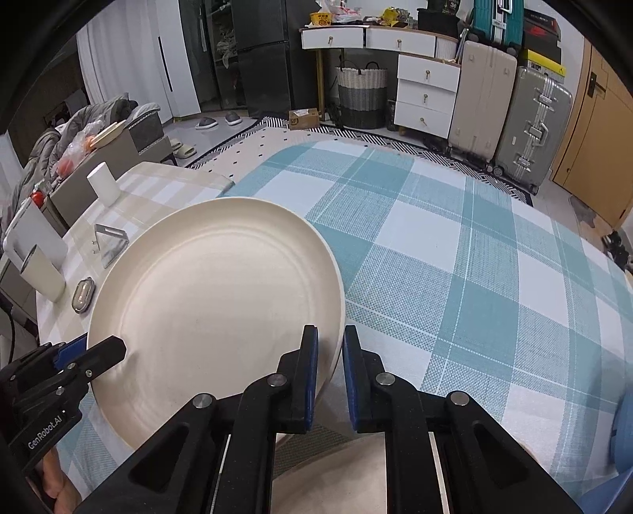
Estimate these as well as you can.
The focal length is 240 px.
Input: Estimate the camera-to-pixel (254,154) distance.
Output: 1.41 meters
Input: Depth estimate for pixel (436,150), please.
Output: 1.45 meters
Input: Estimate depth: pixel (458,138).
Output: 1.31 meters
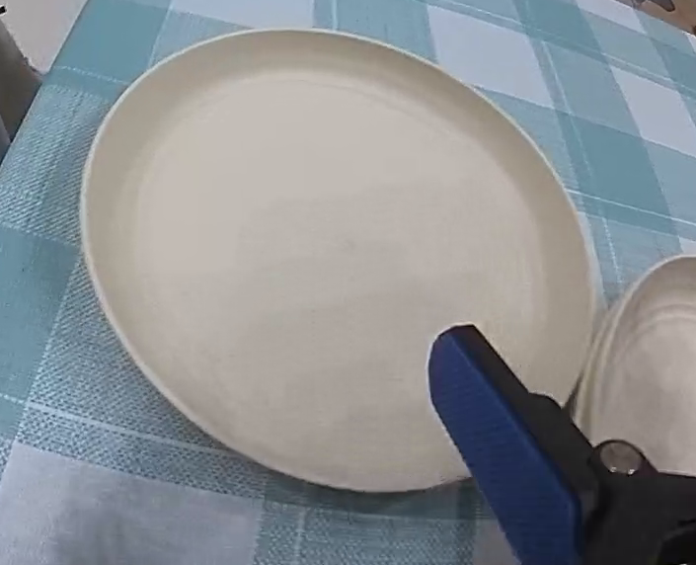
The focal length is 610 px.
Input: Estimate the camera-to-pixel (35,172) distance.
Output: 0.24 meters
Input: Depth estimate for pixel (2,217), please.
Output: 0.22 meters
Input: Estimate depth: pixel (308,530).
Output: 0.21 meters
